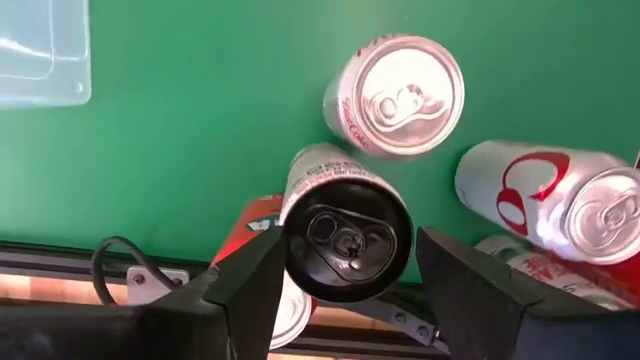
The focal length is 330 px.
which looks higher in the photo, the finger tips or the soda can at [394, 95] the soda can at [394, 95]
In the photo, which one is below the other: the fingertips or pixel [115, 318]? pixel [115, 318]
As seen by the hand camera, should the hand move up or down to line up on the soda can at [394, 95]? up
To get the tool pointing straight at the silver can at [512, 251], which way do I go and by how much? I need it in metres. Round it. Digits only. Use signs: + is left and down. [-0.15, 0.09]
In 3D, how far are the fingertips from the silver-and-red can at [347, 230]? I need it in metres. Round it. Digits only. 0.02
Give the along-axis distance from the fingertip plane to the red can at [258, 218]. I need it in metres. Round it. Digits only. 0.11
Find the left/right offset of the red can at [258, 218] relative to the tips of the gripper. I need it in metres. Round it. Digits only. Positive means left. 0.06
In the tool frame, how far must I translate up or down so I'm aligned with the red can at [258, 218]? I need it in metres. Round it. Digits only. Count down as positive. 0.05
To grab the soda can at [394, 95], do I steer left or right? right
